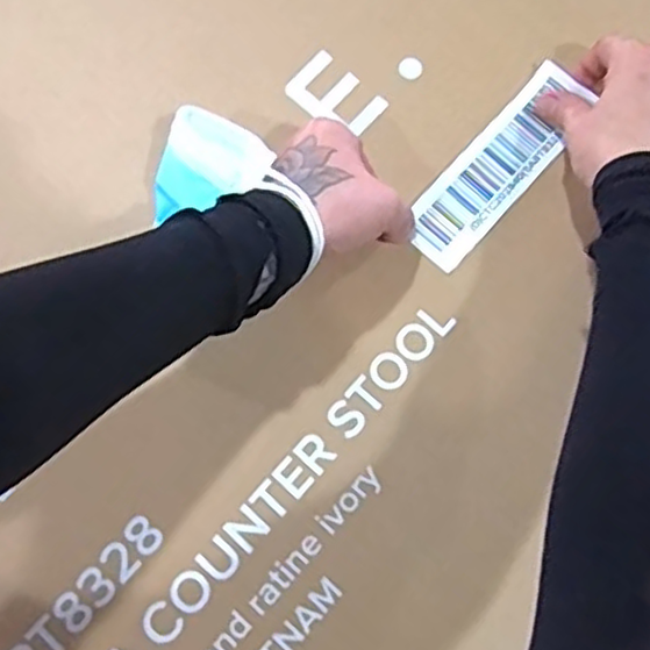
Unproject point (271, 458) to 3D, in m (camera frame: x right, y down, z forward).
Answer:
(-0.031, 0.077, 0.457)

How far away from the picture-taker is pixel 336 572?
1.459 ft

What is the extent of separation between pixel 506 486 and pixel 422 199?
0.18 m

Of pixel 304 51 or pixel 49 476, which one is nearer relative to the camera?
pixel 49 476

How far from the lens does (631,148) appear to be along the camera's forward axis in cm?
40.6

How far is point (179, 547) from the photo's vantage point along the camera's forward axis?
0.45 meters

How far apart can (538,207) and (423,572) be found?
0.23 m

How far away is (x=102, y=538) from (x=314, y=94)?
0.30 m

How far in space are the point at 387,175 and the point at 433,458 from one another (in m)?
0.18

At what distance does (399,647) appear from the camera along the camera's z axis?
1.420 feet

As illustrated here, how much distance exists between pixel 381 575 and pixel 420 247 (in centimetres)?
19.3

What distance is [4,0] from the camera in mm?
506

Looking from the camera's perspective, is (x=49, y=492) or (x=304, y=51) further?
(x=304, y=51)

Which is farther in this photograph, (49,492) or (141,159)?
(141,159)

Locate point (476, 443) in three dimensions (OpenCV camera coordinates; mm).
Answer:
(86, 68, 452)

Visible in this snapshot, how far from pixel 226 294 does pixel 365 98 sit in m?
0.20

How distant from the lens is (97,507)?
452 mm

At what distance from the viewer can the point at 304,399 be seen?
465 mm

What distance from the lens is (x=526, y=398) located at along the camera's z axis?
0.46 meters

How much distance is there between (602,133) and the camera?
423 millimetres

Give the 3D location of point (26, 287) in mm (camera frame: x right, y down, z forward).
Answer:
(-124, -16, 331)
